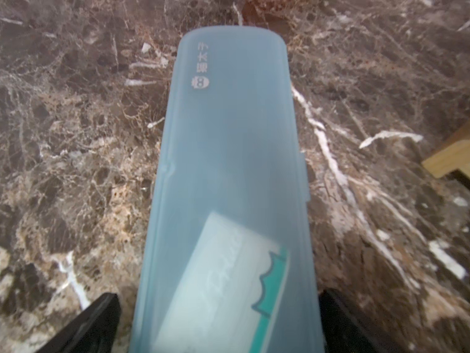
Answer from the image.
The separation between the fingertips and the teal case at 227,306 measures 14 millimeters.
